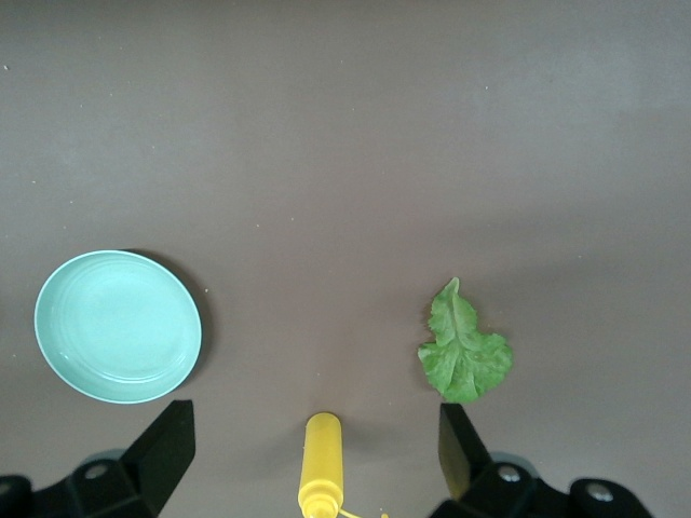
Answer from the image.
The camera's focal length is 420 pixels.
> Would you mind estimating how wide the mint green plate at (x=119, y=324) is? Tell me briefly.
Somewhere near 7.8 inches.
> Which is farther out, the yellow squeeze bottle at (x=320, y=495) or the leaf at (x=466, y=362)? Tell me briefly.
I'd go with the leaf.
